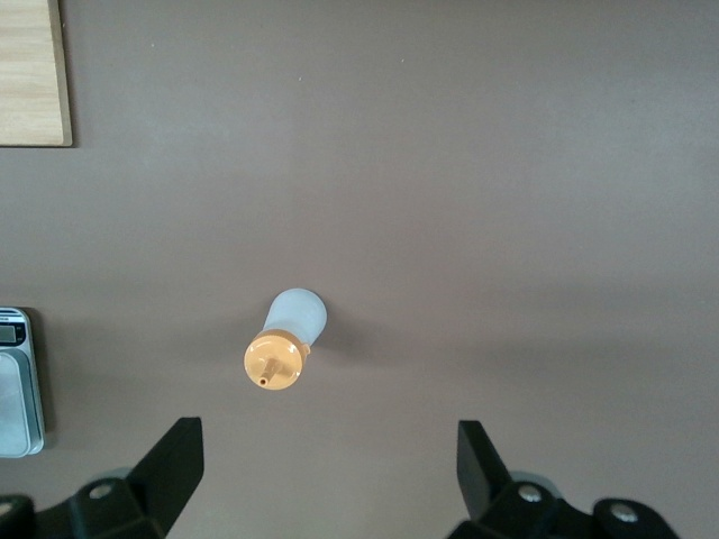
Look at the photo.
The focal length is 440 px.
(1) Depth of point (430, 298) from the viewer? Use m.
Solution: 0.536 m
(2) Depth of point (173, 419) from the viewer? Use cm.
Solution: 58.5 cm
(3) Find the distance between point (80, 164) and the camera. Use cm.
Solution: 52.6 cm
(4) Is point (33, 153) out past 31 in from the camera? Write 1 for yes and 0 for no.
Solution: 0
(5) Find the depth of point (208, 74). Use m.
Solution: 0.500 m
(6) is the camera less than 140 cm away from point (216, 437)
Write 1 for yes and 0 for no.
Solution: 1
